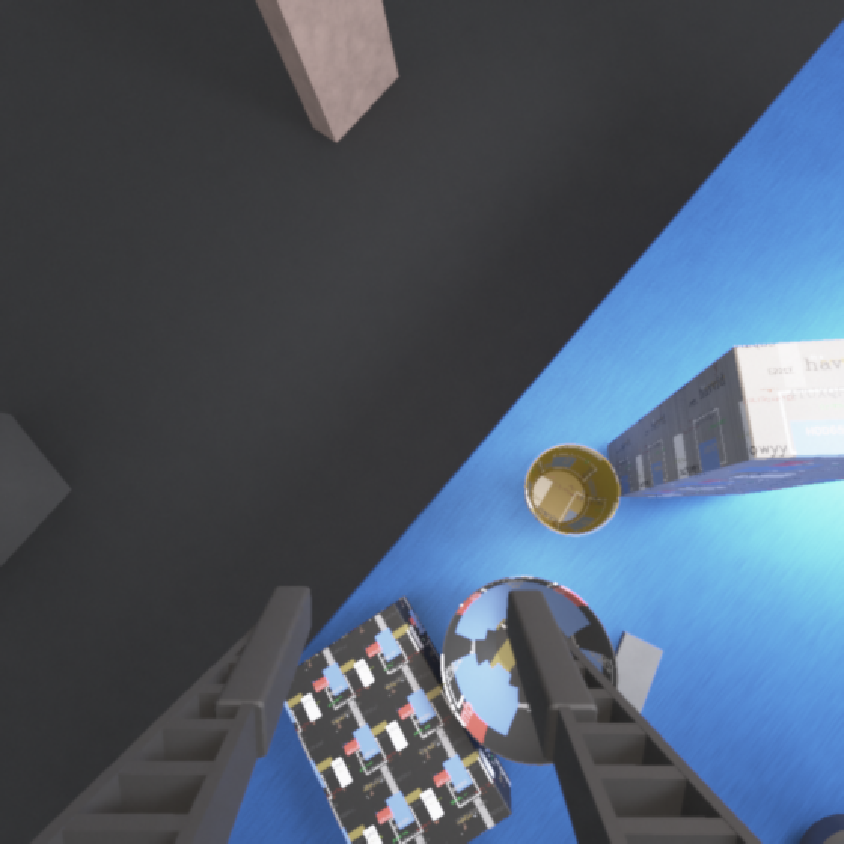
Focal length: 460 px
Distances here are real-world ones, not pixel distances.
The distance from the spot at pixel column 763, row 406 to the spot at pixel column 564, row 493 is 24.9 centimetres.
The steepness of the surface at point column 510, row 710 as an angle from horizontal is 55°.
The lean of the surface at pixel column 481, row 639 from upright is 41°.
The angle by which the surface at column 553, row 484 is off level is 0°.
